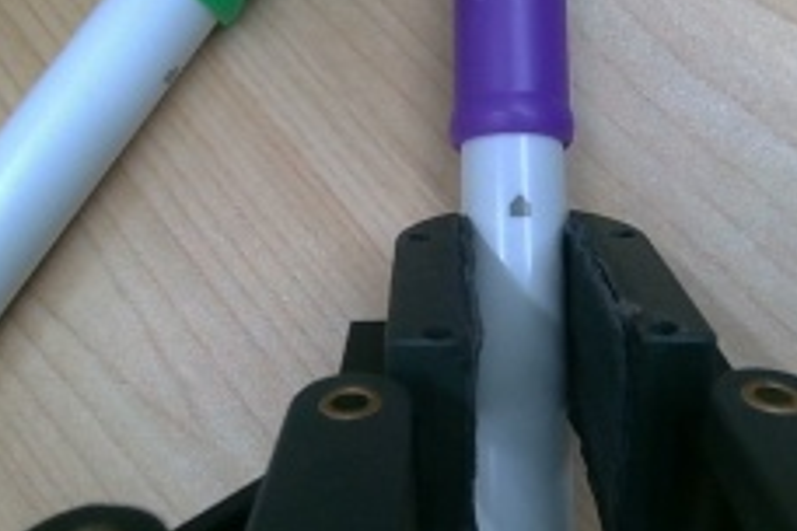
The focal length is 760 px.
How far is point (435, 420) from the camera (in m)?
0.071
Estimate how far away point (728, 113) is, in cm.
11.5
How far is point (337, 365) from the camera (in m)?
0.110
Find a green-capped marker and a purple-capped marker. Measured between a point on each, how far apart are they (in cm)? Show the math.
Green-capped marker: pixel (64, 137), depth ≈ 10.4 cm
Purple-capped marker: pixel (508, 15), depth ≈ 8.6 cm
Gap in the image plane ≈ 6.1 cm
Depth gap = 10.4 - 8.6 = 1.8 cm
Total distance = √(gap in the image plane² + depth gap²) = √(6.1² + 1.8²) = 6.4 cm
